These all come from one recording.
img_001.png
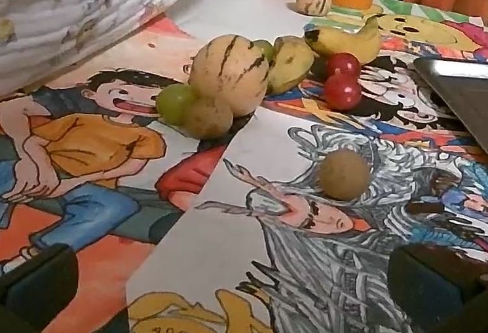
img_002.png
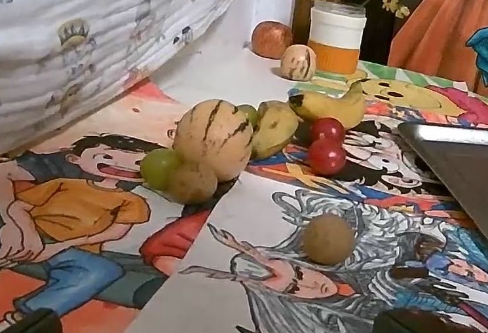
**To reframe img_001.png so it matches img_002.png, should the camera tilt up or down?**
up

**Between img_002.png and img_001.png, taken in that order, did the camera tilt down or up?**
down

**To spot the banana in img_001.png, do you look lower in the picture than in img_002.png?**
no

